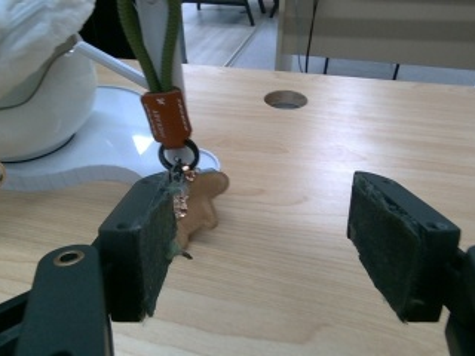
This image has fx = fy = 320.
Operator: How wide does the orange tag measure, in inches? Format: JSON
Robot: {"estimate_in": 0.9}
Operator: Before I go further, how long is the orange tag, in inches? Format: JSON
Robot: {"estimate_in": 1.4}
Operator: how far away is the orange tag from the camera in this shot
Report lengths in inches. Format: JSON
Robot: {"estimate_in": 7.2}
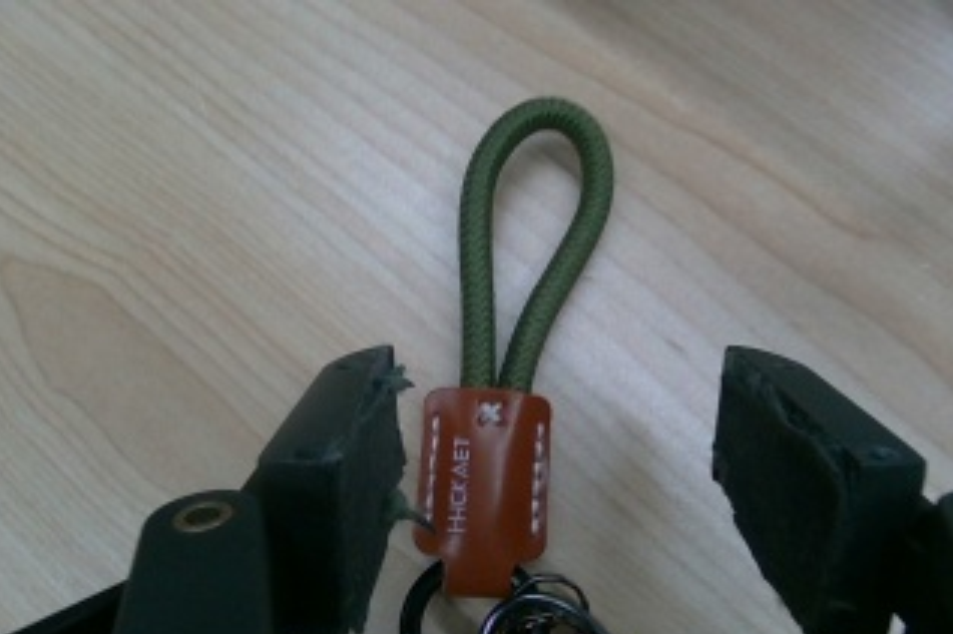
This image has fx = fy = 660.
Operator: how far away is the orange tag from the camera in this shot
Report lengths in inches. Format: JSON
Robot: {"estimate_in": 4.9}
